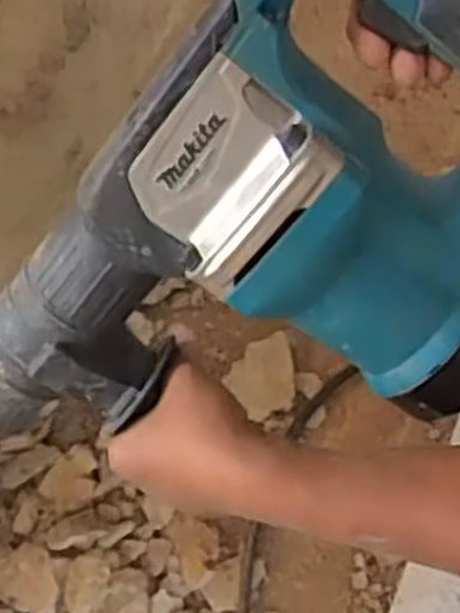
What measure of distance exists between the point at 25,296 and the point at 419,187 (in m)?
0.208

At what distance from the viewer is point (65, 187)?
0.727 metres

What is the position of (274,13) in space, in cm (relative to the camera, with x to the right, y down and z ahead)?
(2.0, -12.5, 40.4)

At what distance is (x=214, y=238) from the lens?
1.455 ft

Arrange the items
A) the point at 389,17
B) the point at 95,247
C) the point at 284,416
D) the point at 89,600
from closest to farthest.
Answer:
the point at 389,17 < the point at 95,247 < the point at 89,600 < the point at 284,416

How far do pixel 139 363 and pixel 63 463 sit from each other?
0.221m

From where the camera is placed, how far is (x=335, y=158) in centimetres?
41.3

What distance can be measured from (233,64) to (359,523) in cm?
21.8

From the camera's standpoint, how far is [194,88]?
40.9 cm

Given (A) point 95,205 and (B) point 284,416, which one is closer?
(A) point 95,205

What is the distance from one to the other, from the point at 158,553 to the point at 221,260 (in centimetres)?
30.9

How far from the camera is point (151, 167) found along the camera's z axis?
427mm

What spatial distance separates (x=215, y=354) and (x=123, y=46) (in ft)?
0.822

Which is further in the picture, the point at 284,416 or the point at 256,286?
the point at 284,416

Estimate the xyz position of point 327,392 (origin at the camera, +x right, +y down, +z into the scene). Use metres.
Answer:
(0.076, 0.068, 0.712)

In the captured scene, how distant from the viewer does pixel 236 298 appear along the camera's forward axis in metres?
0.449

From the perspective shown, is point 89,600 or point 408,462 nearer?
point 408,462

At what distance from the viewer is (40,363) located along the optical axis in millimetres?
484

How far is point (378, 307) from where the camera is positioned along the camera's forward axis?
17.84 inches

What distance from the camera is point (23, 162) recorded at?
66.1cm

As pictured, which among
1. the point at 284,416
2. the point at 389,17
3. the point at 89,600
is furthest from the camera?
the point at 284,416

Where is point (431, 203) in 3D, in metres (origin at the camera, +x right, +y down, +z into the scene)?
(0.096, -0.049, 0.438)

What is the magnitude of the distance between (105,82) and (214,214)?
13.54 inches
